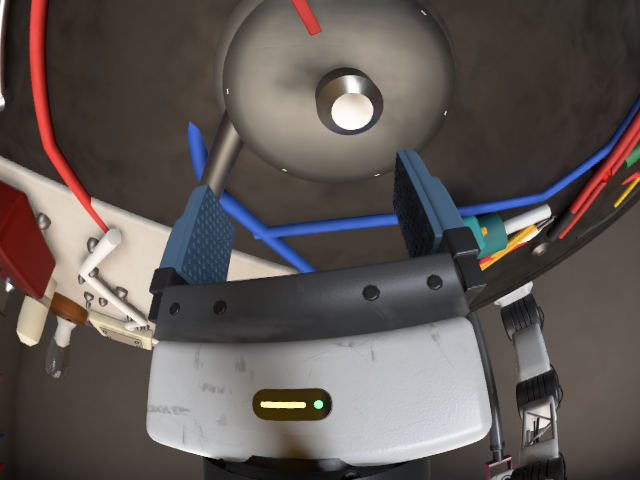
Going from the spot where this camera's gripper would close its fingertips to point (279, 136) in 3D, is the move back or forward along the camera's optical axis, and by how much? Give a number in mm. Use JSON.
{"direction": "forward", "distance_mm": 53}

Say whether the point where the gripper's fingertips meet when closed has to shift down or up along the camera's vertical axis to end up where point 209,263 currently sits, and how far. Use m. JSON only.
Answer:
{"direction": "down", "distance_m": 0.036}

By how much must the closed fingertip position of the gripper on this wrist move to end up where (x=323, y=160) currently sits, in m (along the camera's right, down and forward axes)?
(0.011, -0.042, 0.075)

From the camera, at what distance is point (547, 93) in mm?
160

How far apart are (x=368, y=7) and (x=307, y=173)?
146mm

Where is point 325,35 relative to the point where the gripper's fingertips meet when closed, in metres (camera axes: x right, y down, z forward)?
(0.011, -0.105, -0.008)

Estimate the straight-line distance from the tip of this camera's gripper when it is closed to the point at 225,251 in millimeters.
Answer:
54

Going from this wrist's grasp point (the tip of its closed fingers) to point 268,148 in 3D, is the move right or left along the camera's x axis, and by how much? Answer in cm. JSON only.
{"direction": "left", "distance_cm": 3.4}

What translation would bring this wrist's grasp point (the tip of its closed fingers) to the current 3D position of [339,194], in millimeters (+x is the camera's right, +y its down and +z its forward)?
(31, -29, 160)

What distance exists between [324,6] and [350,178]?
5.87 inches

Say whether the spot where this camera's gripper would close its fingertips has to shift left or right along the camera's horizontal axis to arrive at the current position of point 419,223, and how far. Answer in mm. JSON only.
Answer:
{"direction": "right", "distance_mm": 48}

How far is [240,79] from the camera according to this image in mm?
141

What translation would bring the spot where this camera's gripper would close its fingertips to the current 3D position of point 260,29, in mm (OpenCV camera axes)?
(-30, -107, -15)

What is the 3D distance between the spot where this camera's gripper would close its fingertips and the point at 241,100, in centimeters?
9.3

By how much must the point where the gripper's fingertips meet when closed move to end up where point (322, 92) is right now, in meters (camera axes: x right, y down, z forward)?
(0.009, -0.065, 0.005)

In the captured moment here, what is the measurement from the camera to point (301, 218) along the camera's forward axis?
1.046 ft

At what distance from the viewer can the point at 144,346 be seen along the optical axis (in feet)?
2.70

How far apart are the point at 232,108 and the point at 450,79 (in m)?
0.17

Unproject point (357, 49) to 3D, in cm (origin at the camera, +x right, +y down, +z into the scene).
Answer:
(2.5, -12.5, 12.9)

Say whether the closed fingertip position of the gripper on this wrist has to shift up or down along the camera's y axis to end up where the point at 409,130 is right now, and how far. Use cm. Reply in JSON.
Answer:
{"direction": "up", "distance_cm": 6.4}
